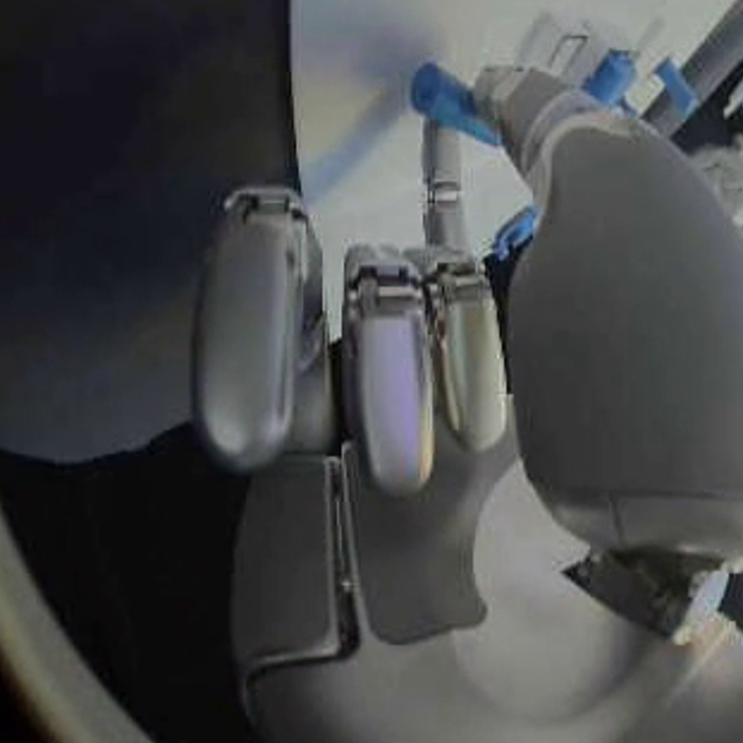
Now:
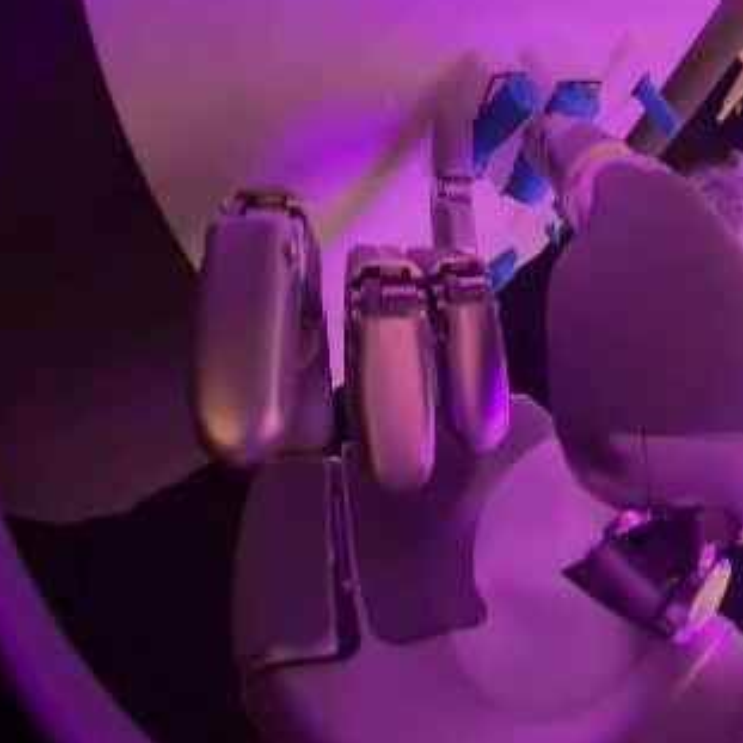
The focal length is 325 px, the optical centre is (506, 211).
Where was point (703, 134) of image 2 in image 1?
[709, 126]
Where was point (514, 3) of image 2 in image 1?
out of view
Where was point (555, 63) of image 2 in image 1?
[601, 30]
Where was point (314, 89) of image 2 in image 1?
[435, 14]
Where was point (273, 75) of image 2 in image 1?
out of view
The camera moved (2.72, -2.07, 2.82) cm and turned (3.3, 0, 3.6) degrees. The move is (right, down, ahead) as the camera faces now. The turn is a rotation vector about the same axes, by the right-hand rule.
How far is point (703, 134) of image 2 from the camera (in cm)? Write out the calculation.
Match in image 1: (709, 126)
Lens distortion: too large to triangulate
Estimated depth: about 162.1 cm
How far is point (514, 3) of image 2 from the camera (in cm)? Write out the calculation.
Match in image 1: out of view, so can't triangulate
Estimated depth: about 11.2 cm
